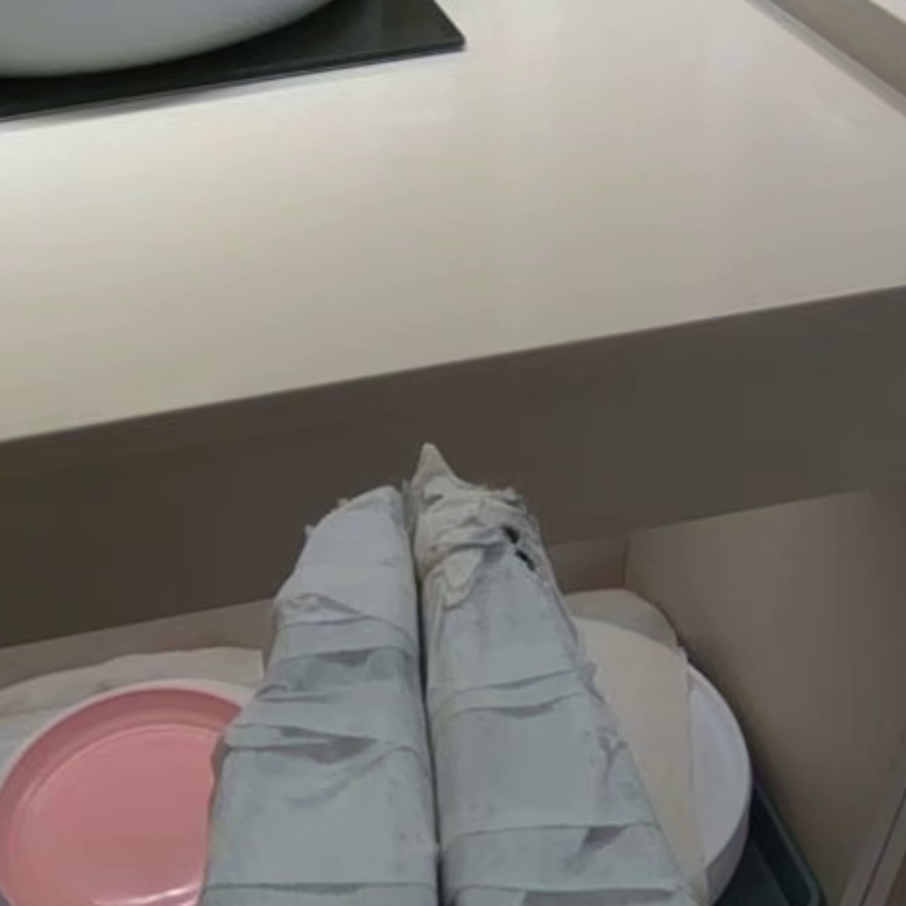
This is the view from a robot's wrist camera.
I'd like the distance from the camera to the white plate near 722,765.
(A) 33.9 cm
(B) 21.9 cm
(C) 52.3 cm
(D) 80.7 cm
(D)
